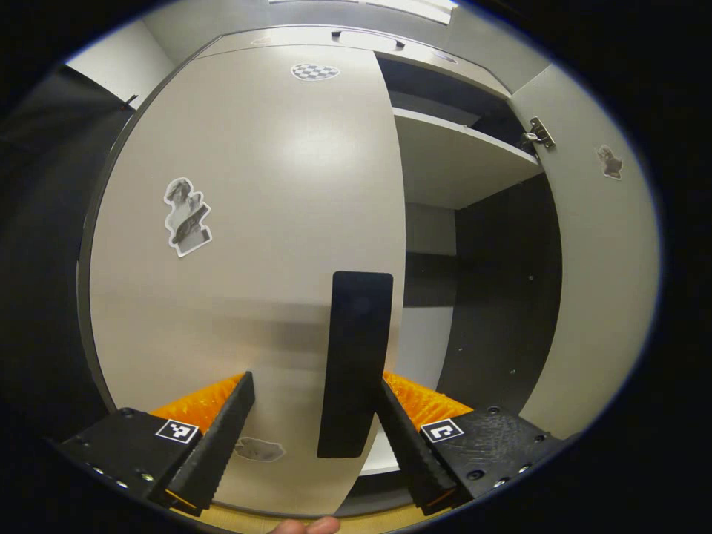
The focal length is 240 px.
[request] What's the length of the vector from the spot at (443, 283) to the plain pale shelf at (459, 159)?
A: 14.7 cm B: 28.3 cm C: 7.6 cm
[reply] B: 28.3 cm
[request] Compared with the spot at (202, 197), is the plain pale shelf at (459, 159) farther from the camera?
A: Yes B: No
[reply] A: Yes
[request] What's the distance from my viewpoint to the spot at (377, 195)?
A: 14.3 cm B: 22.5 cm
[reply] A: 14.3 cm
[request] Tell me how far into the scene the spot at (403, 116) sits, measured from the camera.
A: 50.2 cm B: 24.9 cm C: 35.4 cm D: 17.5 cm
[reply] D: 17.5 cm
[request] For this image, determine the depth of the spot at (248, 127).
A: 12.9 cm B: 49.9 cm C: 6.6 cm D: 25.4 cm
[reply] A: 12.9 cm
[request] Can you tell me which is farther away, the spot at (260, 104) or the spot at (443, 283)?
A: the spot at (260, 104) B: the spot at (443, 283)
[reply] B: the spot at (443, 283)
[request] What's the depth to the spot at (495, 218)?
A: 15.4 cm B: 33.1 cm
[reply] B: 33.1 cm
[request] Estimate how far the spot at (260, 104) lies from the spot at (495, 218) in the physical scene.
A: 7.5 cm B: 36.2 cm C: 3.4 cm D: 16.5 cm
[reply] B: 36.2 cm
